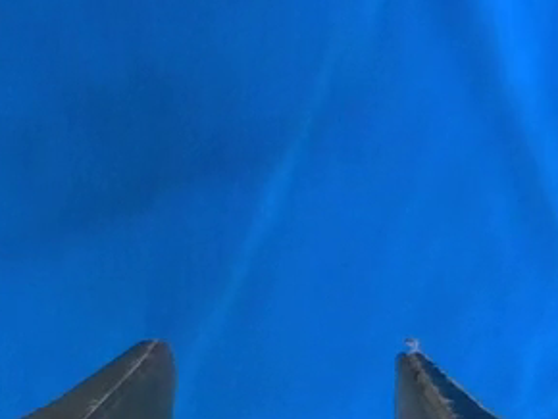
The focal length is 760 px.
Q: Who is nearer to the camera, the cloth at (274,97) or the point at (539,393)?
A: cloth at (274,97)
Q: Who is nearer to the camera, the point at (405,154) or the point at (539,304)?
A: point at (405,154)
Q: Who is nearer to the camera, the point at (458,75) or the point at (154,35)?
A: point at (154,35)
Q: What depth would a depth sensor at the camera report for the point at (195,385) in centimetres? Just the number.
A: 25.8
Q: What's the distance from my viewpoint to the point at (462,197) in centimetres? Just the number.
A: 28.2
